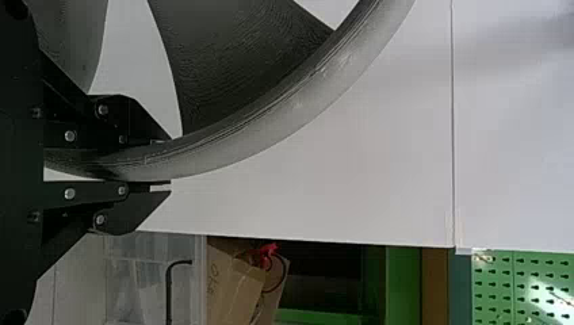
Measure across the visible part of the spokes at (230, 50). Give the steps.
Real span: about 7.3 cm
Edge pixels: (171, 66), (326, 26)
Span in pixels = sqrt((326 - 171)^2 + (66 - 26)^2) = 160 px
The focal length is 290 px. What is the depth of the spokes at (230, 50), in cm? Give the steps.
Depth = focal length * real span / span in pixels = 290 * 7.3 / 160 = 13.2 cm
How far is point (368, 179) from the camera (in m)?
0.40
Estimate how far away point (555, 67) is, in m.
0.37
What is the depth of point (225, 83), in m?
0.13
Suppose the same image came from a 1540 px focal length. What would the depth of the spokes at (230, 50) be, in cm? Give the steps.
Depth = focal length * real span / span in pixels = 1540 * 7.3 / 160 = 70.3 cm
